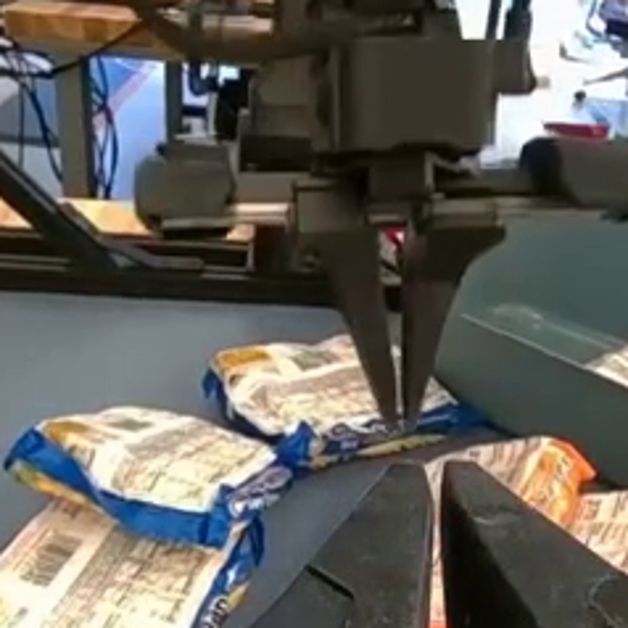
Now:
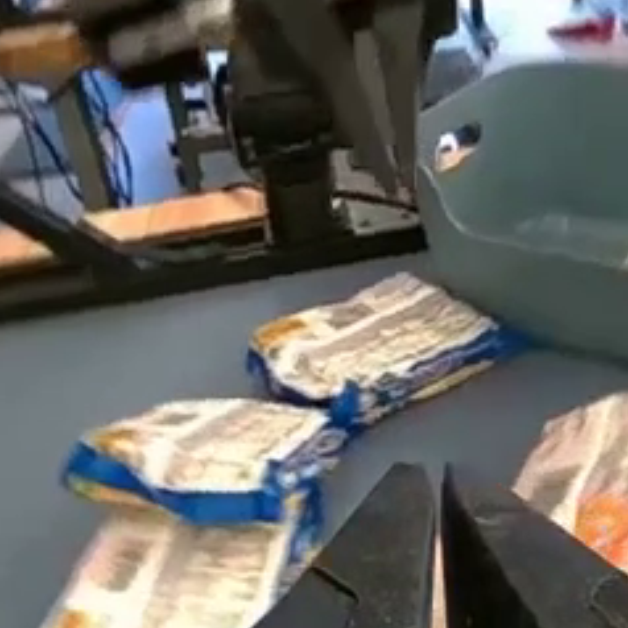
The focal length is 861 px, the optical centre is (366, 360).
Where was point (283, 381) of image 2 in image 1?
[238, 409]
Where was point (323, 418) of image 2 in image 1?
[271, 454]
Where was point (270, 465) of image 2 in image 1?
[222, 490]
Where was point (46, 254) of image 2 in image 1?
[25, 229]
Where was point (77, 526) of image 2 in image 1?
[9, 511]
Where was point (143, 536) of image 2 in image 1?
[75, 535]
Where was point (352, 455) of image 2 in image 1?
[293, 496]
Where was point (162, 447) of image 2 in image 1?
[113, 450]
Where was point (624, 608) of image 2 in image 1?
on the gripper
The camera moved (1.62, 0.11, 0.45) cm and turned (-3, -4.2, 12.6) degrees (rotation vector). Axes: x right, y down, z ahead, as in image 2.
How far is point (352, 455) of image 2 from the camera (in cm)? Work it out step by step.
Match in image 1: (293, 496)
Lens distortion: small
With the camera's turn undone = (293, 496) rotated by (3, 4.2, -12.6) degrees = (382, 456)
Shift in x = 382 - 352 = 30 px
Pixels from centre = 382 - 366 = 16 px
Depth = (focal length * move right - pixels from centre * move ahead) / shift = (861 * 1.62 - 16 * 0.45) / 30 = (1394.82 - 7.2) / 30 = 1387.62 / 30 = 46.3 cm
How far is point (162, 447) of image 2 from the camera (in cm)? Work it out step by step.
Match in image 1: (113, 450)
Lens distortion: small
With the camera's turn undone = (113, 450) rotated by (3, 4.2, -12.6) degrees = (201, 449)
Shift in x = 201 - 162 = 39 px
Pixels from centre = 201 - 366 = -165 px
Depth = (focal length * move right - pixels from centre * move ahead) / shift = (861 * 1.62 - (-165) * 0.45) / 39 = (1394.82 - (-74.25)) / 39 = 1469.07 / 39 = 37.7 cm
